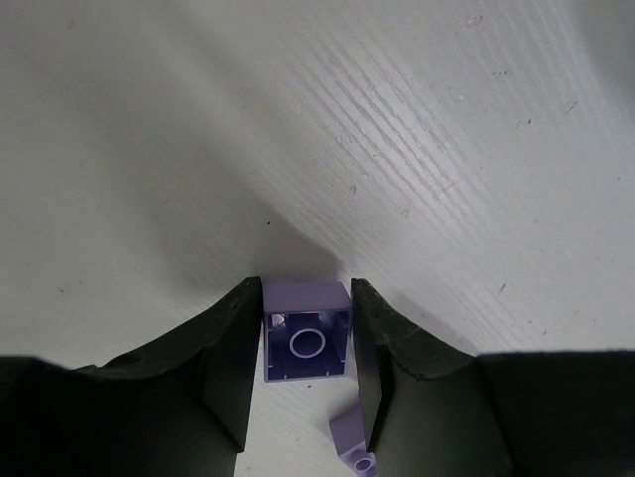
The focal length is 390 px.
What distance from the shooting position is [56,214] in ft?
0.410

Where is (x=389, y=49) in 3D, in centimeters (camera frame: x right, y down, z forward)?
(2.3, -6.4, 12.7)

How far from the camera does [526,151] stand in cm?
15.4

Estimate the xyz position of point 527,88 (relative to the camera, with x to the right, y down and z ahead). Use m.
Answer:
(0.077, -0.058, 0.143)

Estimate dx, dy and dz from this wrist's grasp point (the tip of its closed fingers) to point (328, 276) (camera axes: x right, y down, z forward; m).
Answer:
(0.009, -0.003, 0.007)

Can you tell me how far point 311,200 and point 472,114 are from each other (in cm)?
6.8

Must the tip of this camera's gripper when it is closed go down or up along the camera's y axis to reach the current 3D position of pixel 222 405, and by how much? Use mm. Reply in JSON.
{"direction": "down", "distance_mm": 20}

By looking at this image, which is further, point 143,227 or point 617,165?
point 617,165

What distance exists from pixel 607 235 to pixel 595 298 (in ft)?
0.118

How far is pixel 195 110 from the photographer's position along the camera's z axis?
122mm

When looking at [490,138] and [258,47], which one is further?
[490,138]

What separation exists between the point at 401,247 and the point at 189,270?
8.4cm

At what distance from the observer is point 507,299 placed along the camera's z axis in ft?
0.601

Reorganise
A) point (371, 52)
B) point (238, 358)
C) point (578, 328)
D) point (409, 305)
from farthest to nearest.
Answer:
point (578, 328) → point (409, 305) → point (371, 52) → point (238, 358)

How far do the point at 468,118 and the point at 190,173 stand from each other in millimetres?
102

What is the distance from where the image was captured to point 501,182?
0.157 meters

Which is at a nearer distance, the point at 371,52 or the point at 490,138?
the point at 371,52

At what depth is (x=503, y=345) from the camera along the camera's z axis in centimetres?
19.5

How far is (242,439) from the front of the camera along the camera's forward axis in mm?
109

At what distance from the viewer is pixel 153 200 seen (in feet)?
0.427

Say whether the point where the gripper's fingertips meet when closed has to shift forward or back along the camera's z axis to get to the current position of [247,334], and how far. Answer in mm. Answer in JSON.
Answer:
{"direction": "back", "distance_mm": 36}

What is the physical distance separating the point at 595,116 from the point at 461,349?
0.116 metres

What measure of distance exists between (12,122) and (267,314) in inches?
3.78

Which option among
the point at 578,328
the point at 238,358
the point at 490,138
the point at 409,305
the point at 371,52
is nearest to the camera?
the point at 238,358

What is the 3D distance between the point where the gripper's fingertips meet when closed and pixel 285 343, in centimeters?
2.3

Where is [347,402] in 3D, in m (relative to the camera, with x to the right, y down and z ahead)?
(0.013, 0.077, 0.187)

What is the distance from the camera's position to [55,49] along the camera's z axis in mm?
108
